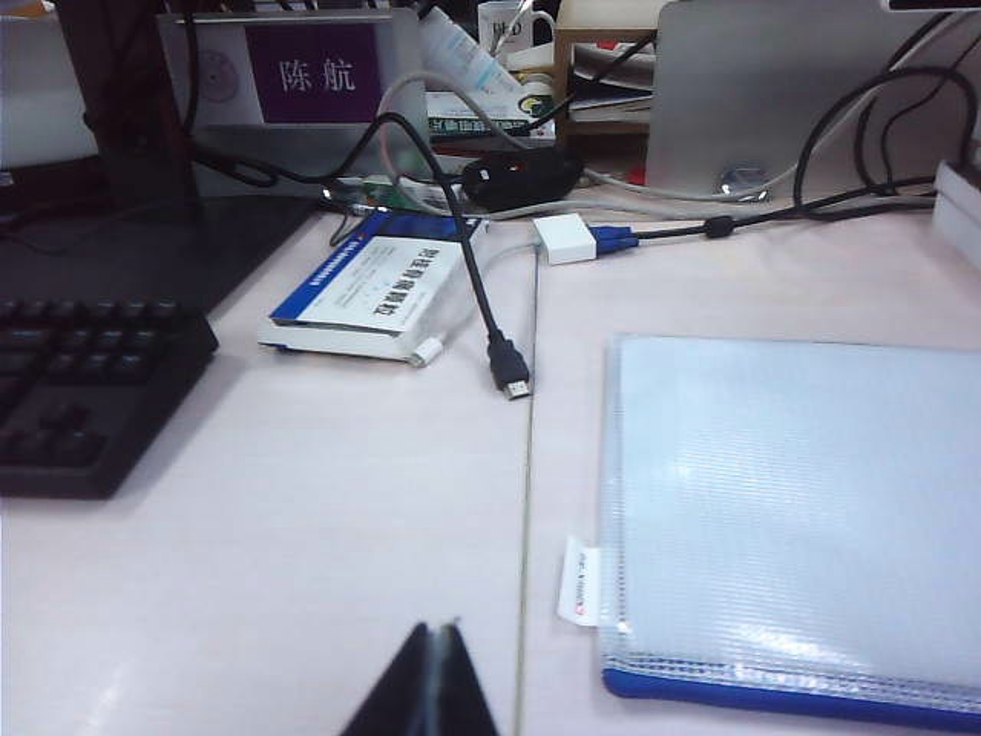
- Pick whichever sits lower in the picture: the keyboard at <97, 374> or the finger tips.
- In the picture, the finger tips appear lower than the keyboard at <97, 374>.
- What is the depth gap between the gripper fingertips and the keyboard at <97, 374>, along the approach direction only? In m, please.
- For the fingertips to be even with the keyboard at <97, 374>, the arm must advance 0.256 meters.
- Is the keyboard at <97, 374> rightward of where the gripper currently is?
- No
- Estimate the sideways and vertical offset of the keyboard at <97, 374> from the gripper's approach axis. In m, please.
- The alignment correction needed for the keyboard at <97, 374> in gripper coordinates is 0.208 meters to the left and 0.102 meters down.
